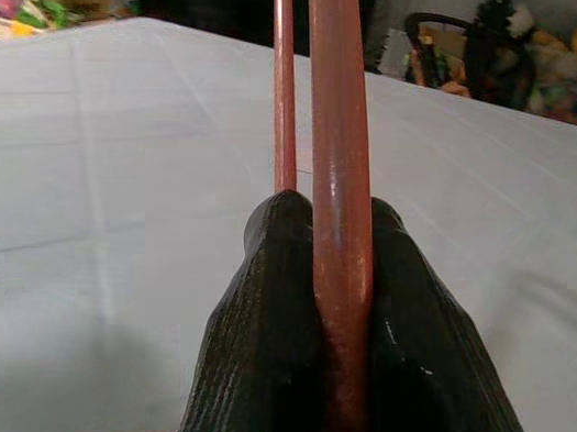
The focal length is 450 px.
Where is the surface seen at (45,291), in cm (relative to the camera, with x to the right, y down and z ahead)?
(-10.9, 3.4, 20.3)

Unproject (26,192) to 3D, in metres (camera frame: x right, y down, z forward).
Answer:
(-0.153, -0.014, 0.261)

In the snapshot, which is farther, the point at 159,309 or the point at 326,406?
the point at 159,309

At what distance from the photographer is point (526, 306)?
27.5cm

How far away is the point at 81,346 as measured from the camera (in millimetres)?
184

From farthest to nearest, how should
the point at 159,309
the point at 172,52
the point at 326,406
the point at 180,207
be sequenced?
the point at 172,52 → the point at 180,207 → the point at 159,309 → the point at 326,406

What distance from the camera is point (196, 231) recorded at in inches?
10.38

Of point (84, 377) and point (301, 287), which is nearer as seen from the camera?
point (301, 287)

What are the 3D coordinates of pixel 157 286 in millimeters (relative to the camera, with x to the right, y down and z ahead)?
(-64, 34, 221)

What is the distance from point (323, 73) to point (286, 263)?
3.3 centimetres

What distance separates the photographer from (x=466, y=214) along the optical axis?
359 mm

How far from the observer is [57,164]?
0.968ft

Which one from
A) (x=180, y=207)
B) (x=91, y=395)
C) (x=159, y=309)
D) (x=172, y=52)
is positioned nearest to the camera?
(x=91, y=395)

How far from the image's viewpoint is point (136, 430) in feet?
0.532

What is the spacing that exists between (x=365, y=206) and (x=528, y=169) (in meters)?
0.481

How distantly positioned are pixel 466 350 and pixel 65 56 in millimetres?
534

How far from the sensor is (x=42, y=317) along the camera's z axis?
191mm

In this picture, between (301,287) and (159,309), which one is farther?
(159,309)

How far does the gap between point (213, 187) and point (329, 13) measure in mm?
241

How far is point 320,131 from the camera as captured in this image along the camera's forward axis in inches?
2.83

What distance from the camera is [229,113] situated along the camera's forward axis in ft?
1.418

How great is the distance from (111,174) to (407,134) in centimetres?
31.9

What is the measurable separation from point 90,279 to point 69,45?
1.360ft
